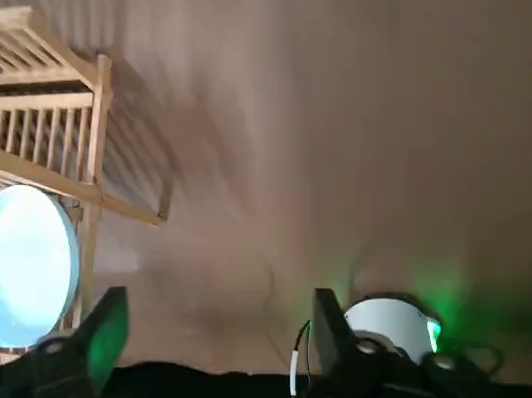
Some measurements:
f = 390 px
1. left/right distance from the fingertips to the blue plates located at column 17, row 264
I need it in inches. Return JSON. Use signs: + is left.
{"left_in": 11.2}
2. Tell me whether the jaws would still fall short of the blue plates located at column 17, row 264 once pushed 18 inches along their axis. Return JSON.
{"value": false}
